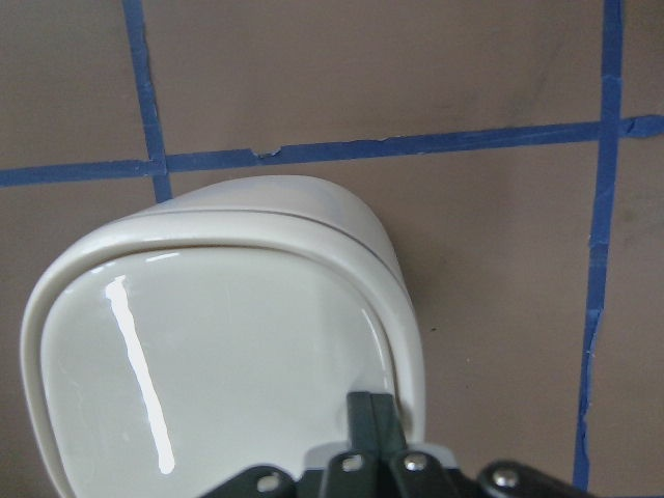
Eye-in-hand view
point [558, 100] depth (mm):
246
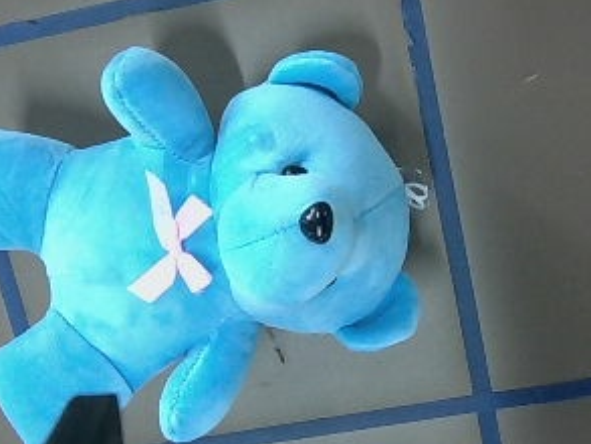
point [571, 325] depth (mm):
464
